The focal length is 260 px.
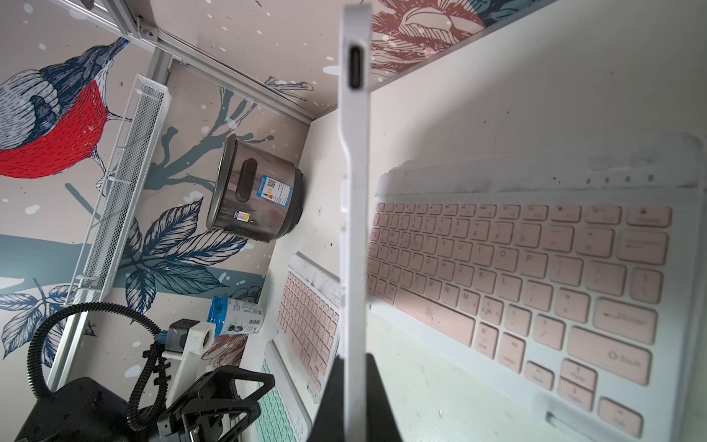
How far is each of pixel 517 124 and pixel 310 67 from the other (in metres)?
0.433

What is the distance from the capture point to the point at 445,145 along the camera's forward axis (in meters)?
0.273

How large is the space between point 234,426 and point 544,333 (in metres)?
0.334

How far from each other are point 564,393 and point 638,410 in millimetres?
28

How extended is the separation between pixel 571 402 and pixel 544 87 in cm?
20.0

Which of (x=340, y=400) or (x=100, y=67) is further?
(x=100, y=67)

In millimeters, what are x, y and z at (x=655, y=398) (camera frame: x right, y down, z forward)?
(135, 74, 116)

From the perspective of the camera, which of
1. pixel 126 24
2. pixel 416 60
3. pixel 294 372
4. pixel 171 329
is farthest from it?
pixel 126 24

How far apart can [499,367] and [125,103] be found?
0.800 meters

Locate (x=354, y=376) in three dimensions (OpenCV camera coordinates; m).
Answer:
(0.000, 0.036, 0.064)

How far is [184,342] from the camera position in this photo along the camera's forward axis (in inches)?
12.66

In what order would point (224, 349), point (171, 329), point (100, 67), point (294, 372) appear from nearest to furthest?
point (171, 329)
point (294, 372)
point (100, 67)
point (224, 349)

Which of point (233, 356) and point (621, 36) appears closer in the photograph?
point (621, 36)

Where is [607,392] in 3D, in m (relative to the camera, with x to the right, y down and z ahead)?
(0.126, 0.079, 0.128)

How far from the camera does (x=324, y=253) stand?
446 millimetres

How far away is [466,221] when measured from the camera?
8.53 inches

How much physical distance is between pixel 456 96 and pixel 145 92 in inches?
24.71

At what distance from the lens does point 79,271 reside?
1.893ft

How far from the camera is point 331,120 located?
1.910 feet

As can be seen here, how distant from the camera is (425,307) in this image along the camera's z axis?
229 millimetres

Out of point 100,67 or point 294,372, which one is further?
point 100,67

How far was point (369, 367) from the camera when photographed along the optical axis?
0.273 ft

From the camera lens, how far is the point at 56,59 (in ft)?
1.692
